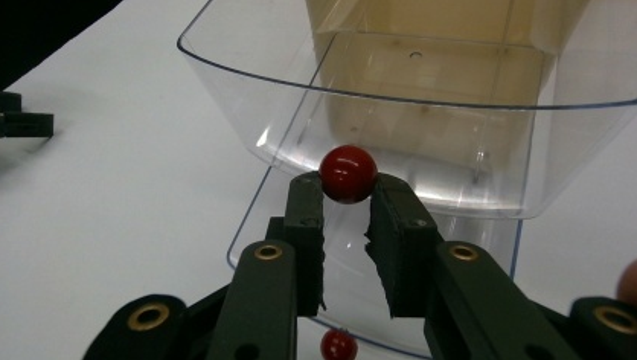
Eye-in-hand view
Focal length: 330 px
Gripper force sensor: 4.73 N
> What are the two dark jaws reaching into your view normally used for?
They are used for gripping and holding objects.
> How far away from the viewer does the spot at (86, 86) sit (centimeters)? Answer in JSON.
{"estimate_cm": 40}
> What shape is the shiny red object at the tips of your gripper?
It is round, like a sphere.
> ok so the red ball seen at (348, 173) and the spot at (179, 22), which one is further away from the camera in this shot
Answer in JSON.
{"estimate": "spot at (179, 22)"}
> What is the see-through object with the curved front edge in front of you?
A clear plastic bin
> depth check: the spot at (322, 343) vs the spot at (215, 189), which is farther
Answer in JSON.
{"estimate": "spot at (215, 189)"}
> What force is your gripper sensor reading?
4.73 N
> I'd like the distance from the camera to the spot at (182, 182). In centimeters, please. Answer in JSON.
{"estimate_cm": 28}
